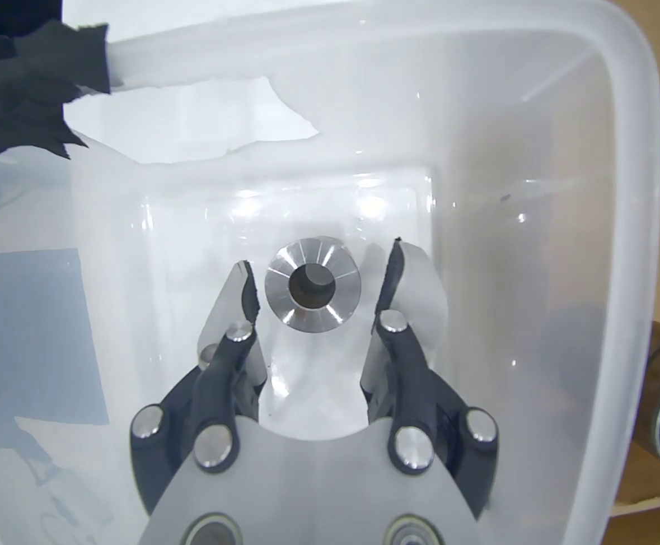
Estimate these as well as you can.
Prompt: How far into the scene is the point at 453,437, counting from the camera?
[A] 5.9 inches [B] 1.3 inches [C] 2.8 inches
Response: [C] 2.8 inches

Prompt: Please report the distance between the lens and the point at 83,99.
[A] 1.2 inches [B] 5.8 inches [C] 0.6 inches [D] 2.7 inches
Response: [B] 5.8 inches

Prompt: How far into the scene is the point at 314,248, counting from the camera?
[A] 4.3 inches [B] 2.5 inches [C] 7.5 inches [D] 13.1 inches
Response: [A] 4.3 inches

